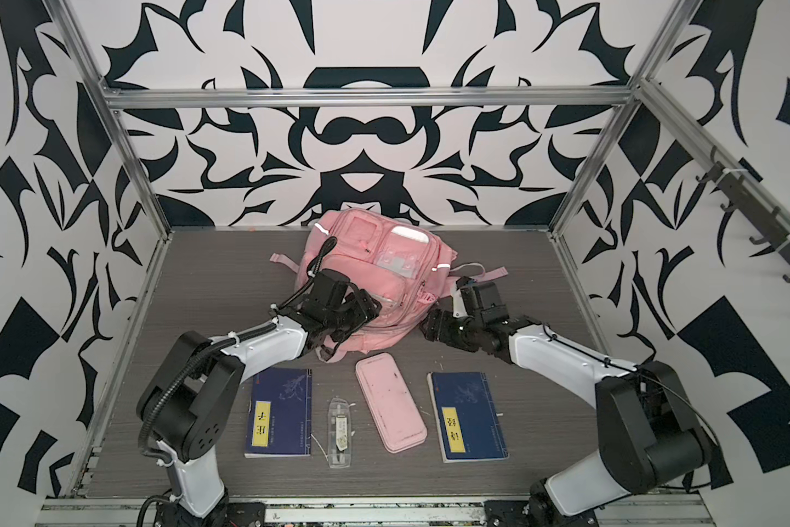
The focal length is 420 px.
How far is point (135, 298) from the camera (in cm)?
114.3
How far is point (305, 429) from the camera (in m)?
0.861
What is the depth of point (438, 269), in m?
1.094
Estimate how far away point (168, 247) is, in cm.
123.8
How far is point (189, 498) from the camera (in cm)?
60.1
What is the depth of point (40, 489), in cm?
76.0
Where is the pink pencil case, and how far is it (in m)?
(399, 421), 0.856 m
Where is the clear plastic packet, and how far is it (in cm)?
(339, 411), 88.5 cm
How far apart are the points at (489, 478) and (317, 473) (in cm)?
33.8
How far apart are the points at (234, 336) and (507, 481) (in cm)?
63.2
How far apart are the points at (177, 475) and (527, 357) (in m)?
0.529
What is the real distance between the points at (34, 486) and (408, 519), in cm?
68.7
